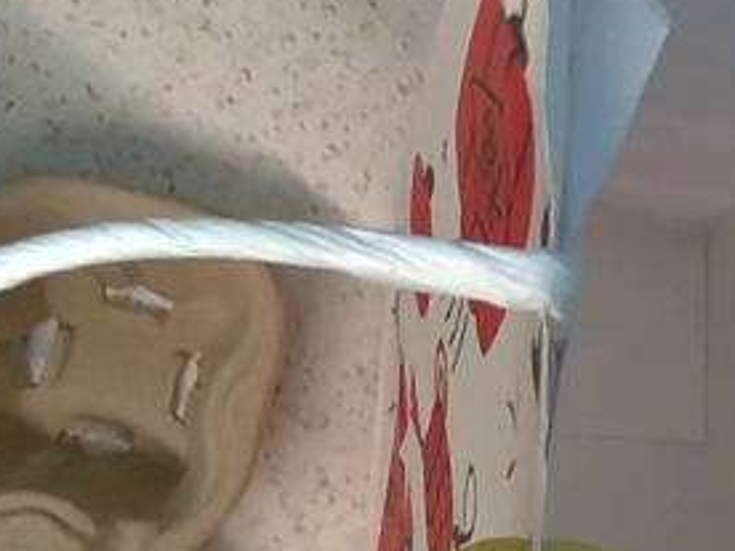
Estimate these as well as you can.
| the spot at pixel (x=86, y=3) depth from viewpoint (cm) | 36.2 |
| the spot at pixel (x=283, y=67) depth value (cm) | 35.9 |
| 3D distance between the spot at pixel (x=105, y=67) and the spot at pixel (x=51, y=350) (cm) | 9.4 |
| the spot at pixel (x=6, y=485) depth (cm) | 31.2 |
| distance from camera to the spot at pixel (x=605, y=493) (cm) | 31.9 |
| camera depth of the spot at pixel (x=105, y=67) (cm) | 35.9 |
